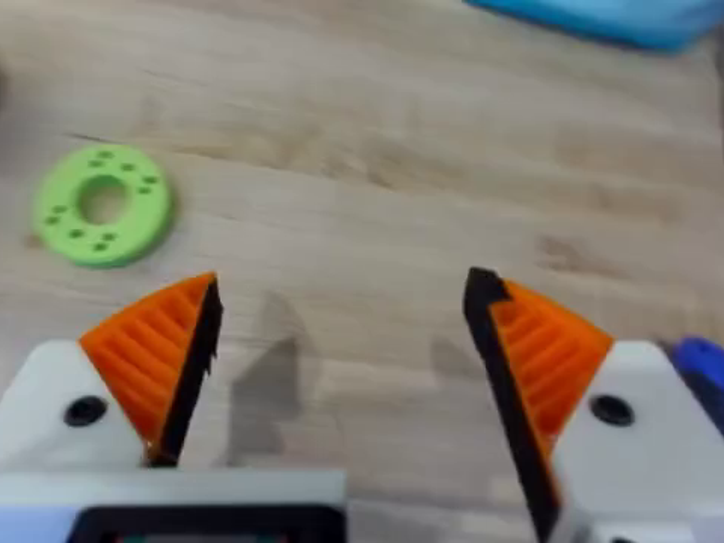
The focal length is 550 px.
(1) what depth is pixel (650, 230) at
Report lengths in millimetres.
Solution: 448 millimetres
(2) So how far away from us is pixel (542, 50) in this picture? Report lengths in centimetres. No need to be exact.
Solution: 48 centimetres
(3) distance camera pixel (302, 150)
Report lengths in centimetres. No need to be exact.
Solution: 42 centimetres
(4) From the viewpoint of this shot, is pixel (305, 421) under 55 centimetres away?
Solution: yes
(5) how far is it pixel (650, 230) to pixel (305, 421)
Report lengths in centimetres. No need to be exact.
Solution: 31 centimetres
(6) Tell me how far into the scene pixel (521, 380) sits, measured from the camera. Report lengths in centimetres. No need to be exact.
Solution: 18 centimetres
